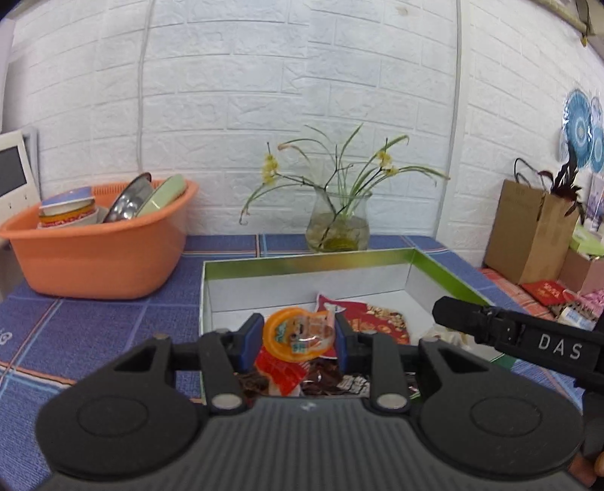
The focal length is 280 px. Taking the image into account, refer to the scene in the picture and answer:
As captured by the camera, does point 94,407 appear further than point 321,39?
No

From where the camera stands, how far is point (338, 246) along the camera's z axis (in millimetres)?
463

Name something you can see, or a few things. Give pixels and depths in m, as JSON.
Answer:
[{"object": "orange basin", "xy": [94, 249], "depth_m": 0.252}, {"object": "red nut packet", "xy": [372, 321], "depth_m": 0.298}, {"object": "small red packet", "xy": [279, 372], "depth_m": 0.177}, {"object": "blue checked cloth", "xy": [94, 332], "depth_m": 0.249}, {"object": "orange-rimmed jelly cup", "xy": [296, 336], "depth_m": 0.145}]

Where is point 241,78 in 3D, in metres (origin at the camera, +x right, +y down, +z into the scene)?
(-0.129, -0.316, 0.433)

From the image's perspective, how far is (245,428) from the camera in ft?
0.165

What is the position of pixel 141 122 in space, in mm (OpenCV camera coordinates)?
(-325, -246, 424)

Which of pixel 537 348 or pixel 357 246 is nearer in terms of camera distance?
pixel 537 348

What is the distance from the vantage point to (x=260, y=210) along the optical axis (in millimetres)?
548

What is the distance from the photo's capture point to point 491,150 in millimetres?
581

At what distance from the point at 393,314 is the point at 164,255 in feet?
0.996

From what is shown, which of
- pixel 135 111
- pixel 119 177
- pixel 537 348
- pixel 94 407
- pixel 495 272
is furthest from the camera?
pixel 495 272

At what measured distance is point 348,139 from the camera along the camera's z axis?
51.8 centimetres

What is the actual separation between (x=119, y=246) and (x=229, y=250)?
0.232 metres

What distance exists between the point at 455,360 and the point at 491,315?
0.196 feet

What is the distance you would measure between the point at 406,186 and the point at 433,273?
306mm

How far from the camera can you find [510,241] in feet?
2.008

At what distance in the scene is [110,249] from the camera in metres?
0.259

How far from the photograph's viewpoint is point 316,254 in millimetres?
328
